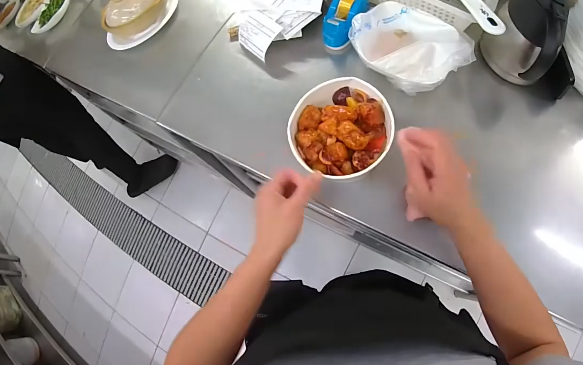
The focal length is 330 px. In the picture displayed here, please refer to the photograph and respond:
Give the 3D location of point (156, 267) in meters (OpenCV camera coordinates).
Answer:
(-0.650, 0.387, 1.442)

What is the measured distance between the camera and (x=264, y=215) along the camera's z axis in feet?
1.257

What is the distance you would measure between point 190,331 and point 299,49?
475 millimetres

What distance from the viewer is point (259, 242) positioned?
374 millimetres

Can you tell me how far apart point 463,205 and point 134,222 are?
62.50 inches

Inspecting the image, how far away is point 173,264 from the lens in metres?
1.420

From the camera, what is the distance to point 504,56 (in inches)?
17.42

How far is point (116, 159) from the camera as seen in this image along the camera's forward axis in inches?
57.76

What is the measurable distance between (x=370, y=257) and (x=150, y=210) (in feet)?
3.468

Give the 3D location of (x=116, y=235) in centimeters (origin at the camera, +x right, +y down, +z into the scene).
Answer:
(-91.6, 25.7, 153.1)

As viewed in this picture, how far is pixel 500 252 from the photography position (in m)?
0.300

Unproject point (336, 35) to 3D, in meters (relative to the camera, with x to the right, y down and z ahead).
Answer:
(0.069, -0.246, 0.510)

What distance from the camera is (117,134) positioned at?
1593 millimetres

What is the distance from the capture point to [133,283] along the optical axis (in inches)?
56.03

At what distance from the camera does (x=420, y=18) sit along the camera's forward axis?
47.7 centimetres

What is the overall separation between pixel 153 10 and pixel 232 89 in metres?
0.286
